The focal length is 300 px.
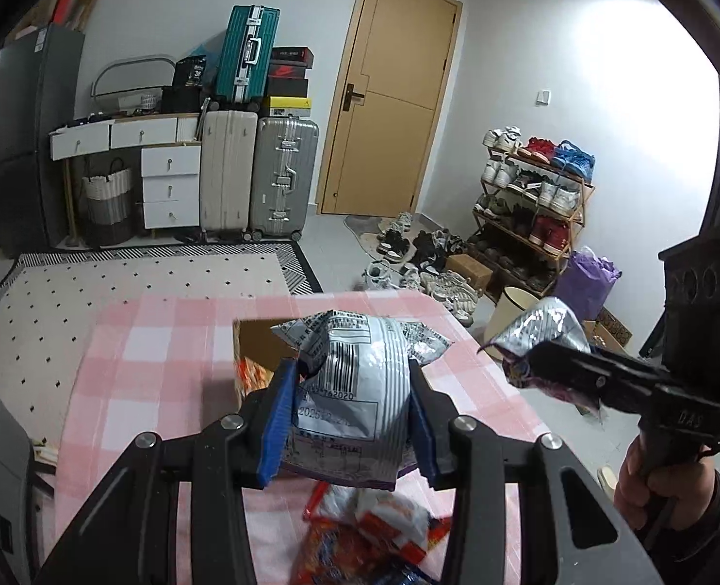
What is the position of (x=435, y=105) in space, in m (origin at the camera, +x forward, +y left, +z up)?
(2.482, -0.766, 1.850)

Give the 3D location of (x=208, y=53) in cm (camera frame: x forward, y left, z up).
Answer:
(136.8, 103.4, 167.3)

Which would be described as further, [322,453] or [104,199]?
[104,199]

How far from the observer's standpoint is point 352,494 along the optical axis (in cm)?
31.3

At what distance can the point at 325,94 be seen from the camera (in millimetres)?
2087

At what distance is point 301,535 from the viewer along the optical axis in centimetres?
26.9

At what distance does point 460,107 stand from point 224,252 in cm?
251.1

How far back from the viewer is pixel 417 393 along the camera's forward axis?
0.099 meters

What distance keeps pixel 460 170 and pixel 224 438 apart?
2.915 metres

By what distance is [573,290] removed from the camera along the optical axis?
1.464m

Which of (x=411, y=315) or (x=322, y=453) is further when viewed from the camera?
(x=411, y=315)

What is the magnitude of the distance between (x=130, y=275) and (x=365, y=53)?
2.504 metres

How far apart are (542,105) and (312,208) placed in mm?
2227

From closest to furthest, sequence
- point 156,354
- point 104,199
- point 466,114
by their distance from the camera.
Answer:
point 156,354 < point 104,199 < point 466,114

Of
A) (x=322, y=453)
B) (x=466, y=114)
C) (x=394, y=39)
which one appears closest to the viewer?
(x=322, y=453)

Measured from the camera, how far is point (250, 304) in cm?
63.0

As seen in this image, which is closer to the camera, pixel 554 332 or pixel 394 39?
pixel 554 332

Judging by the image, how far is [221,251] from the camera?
186.0 centimetres

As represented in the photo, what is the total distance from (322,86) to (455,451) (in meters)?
2.646

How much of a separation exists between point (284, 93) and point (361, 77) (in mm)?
833

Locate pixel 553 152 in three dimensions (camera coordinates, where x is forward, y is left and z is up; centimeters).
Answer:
(152.3, -129.9, 92.4)

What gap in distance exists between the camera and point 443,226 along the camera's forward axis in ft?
9.210

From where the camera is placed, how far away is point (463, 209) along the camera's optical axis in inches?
101.39
